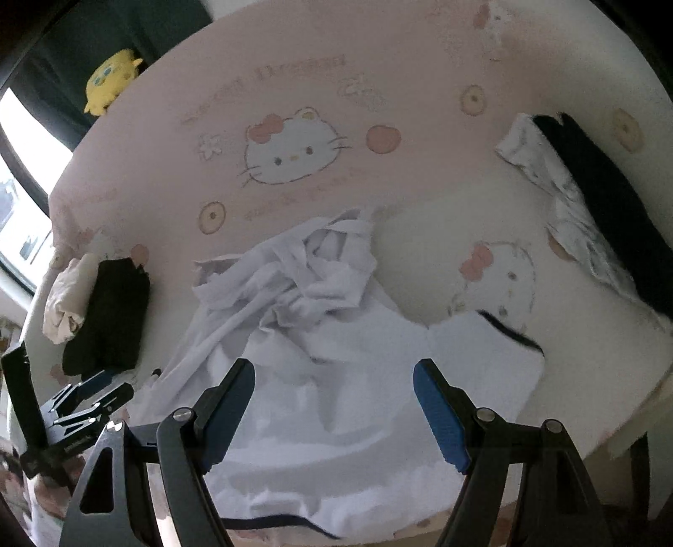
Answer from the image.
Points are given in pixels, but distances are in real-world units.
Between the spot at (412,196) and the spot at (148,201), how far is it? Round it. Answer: 50 cm
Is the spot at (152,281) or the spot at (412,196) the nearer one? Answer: the spot at (412,196)
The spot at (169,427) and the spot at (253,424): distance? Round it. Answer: 16 cm
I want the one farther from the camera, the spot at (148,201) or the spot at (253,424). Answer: the spot at (148,201)
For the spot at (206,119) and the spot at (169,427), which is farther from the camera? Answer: the spot at (206,119)
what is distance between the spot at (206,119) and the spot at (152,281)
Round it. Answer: 33 cm
